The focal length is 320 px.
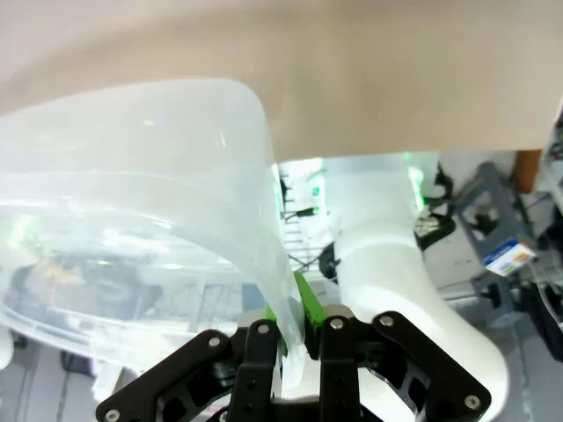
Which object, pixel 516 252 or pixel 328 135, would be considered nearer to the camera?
pixel 328 135

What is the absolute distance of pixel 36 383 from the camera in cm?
232.0

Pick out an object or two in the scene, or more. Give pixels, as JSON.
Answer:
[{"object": "clear wall", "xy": [176, 167]}]

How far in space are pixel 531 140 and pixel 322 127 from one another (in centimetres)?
23.1

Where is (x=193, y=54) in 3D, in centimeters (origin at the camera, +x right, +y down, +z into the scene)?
(-7.1, -13.0, 22.6)

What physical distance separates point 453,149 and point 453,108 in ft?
0.160

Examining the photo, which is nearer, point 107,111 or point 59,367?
point 107,111

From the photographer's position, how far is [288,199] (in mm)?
504

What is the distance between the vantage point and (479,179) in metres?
1.412

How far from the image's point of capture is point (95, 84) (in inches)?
9.55

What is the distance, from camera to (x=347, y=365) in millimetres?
91

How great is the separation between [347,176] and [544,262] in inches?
71.22

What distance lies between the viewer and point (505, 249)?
1.145 meters

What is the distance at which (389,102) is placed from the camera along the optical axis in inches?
9.95

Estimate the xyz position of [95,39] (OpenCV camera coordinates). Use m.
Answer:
(-0.158, -0.151, 0.207)

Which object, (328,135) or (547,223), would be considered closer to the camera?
(328,135)

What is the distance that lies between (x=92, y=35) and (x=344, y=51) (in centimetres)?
21.0

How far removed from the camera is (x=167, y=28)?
207 mm
